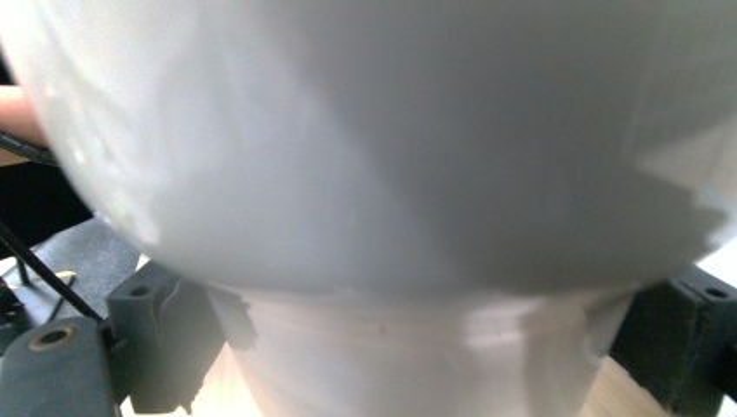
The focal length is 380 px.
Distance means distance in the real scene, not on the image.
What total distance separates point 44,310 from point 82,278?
16.6cm

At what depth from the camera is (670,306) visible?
0.067 m

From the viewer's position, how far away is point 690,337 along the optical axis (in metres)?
0.065

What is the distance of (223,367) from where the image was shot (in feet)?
0.630

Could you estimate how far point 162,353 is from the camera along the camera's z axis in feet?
0.222

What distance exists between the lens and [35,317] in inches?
45.37

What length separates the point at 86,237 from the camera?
1.551 m

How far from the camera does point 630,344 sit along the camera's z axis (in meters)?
0.076

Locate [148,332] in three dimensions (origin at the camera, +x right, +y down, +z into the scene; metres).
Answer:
(-0.039, 0.022, 0.066)

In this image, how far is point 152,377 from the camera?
0.227 ft

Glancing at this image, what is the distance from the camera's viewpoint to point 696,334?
2.52 inches

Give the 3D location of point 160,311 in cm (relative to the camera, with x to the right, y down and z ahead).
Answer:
(-3.7, 1.8, 6.6)

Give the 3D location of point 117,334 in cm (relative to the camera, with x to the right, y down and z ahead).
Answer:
(-4.4, 2.2, 6.6)
